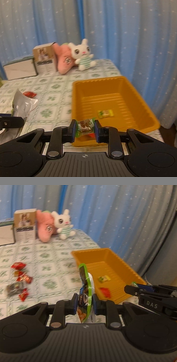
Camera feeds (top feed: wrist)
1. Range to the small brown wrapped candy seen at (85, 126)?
13.4 cm
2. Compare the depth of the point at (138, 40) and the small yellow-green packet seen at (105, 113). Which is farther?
the point at (138, 40)
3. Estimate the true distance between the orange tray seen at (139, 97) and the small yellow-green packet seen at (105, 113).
12.1 cm
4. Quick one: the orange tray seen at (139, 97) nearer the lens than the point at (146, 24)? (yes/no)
yes
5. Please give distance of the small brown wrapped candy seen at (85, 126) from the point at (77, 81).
30.2 cm
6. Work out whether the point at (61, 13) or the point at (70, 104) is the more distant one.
the point at (61, 13)
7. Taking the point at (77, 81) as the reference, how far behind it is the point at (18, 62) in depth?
19.4 cm
